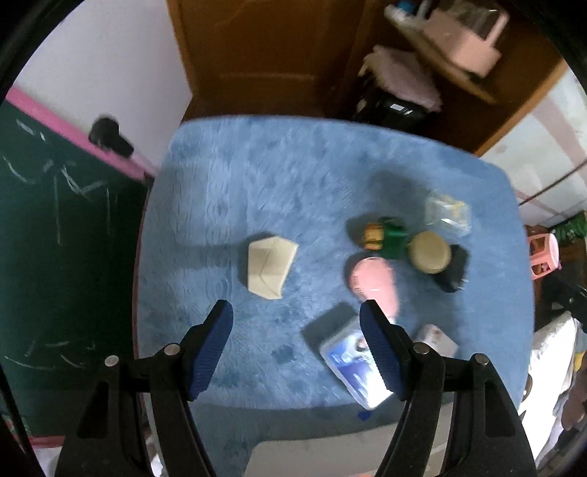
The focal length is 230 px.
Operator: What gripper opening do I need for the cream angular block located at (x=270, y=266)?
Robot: 4.1 cm
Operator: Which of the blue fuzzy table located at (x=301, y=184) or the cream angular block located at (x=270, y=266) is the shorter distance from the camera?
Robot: The cream angular block
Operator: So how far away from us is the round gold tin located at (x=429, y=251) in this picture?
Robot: 23.3 cm
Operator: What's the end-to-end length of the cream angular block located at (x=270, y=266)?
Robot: 5.9 cm
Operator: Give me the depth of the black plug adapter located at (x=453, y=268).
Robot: 22.5 cm
